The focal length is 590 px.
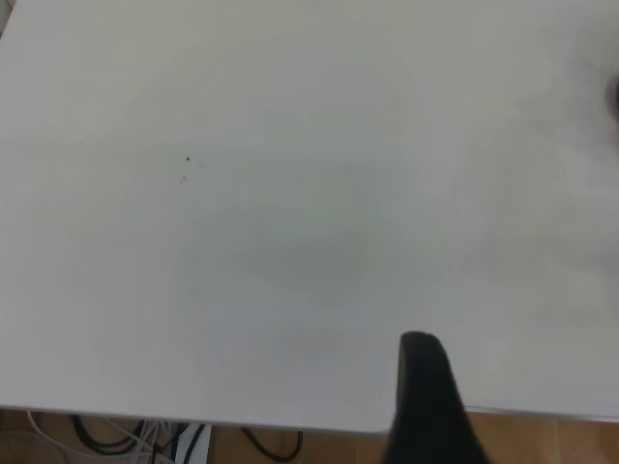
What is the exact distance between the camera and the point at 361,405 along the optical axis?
467 mm

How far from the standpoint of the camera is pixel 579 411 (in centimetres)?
46.3

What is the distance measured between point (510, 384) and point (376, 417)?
0.110 meters

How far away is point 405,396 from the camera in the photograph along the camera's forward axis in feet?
0.320

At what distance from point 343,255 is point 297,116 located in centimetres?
15.8

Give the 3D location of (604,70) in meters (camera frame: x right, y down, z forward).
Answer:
(0.294, -0.173, 0.610)

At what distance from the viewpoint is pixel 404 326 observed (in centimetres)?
49.4

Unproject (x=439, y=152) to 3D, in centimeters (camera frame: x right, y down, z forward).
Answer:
(11.8, -8.3, 56.8)

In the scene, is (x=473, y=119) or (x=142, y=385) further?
(x=473, y=119)

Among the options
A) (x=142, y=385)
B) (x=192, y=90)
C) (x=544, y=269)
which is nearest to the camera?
(x=142, y=385)

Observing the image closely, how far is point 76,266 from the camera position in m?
0.520

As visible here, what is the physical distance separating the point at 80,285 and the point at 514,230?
38.2cm

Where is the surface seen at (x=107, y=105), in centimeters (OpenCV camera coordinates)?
(-20.8, -13.3, 59.5)

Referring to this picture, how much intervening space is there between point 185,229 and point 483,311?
27.0 cm

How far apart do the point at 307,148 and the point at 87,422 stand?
4.018 ft

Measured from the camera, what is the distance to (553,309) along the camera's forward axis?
49.9cm

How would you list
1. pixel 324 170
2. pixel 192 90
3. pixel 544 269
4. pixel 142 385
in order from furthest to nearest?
pixel 192 90
pixel 324 170
pixel 544 269
pixel 142 385

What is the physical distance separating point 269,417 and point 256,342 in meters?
0.060

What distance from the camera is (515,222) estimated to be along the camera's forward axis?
53.5 centimetres

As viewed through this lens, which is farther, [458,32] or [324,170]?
[458,32]

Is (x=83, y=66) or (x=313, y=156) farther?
(x=83, y=66)

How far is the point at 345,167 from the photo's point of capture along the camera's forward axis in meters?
0.562

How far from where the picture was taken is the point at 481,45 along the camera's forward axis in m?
0.626
